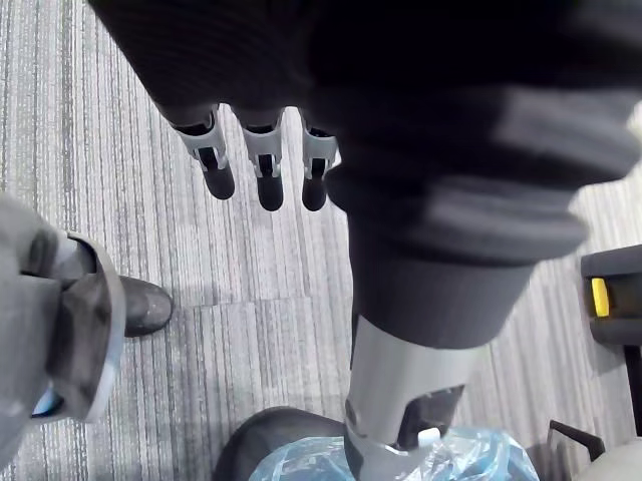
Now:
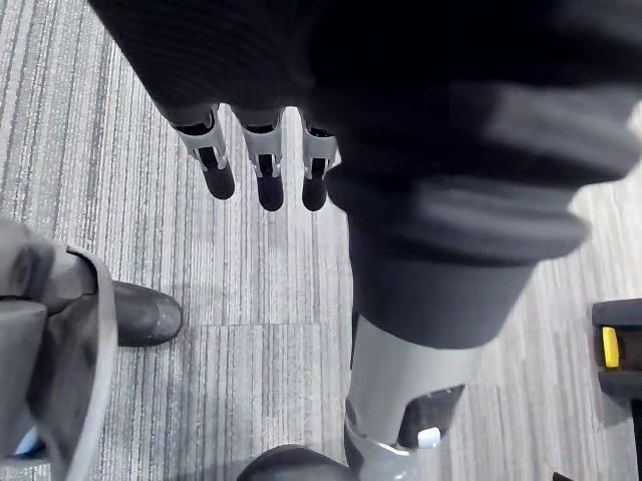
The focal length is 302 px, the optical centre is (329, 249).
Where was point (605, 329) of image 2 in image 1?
[594, 280]
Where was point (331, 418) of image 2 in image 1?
[329, 384]
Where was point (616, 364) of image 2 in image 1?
[607, 313]
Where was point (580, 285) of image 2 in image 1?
hidden
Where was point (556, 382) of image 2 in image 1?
[547, 335]
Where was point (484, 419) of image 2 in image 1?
[478, 374]
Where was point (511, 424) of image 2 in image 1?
[505, 377]
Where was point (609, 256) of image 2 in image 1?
[596, 210]
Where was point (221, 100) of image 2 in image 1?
on the gripper
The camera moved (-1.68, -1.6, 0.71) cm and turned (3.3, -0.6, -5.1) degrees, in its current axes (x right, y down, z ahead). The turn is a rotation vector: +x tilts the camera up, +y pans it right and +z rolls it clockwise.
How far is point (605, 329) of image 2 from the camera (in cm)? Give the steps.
In image 1: (594, 280)
Lens distortion: small
Corrected for the turn = (594, 280) rotated by (-3.3, 0.6, 5.1) degrees = (598, 322)
Disparity in x = 598 − 605 = -7 px, too small to triangulate
Depth ≈ 93.7 cm
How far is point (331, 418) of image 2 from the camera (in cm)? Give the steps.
In image 1: (329, 384)
Lens distortion: small
Corrected for the turn = (329, 384) rotated by (-3.3, 0.6, 5.1) degrees = (319, 405)
Disparity in y = 405 − 418 = -13 px
Pixels from centre = 405 − 249 = 156 px
Depth = (focal length × move down − pixels from centre × move ahead) / disparity = (302 × (-1.6) − 156 × 0.71) / (-13) = (-483.2 − 110.76) / (-13) = -593.96 / (-13) = 45.7 cm
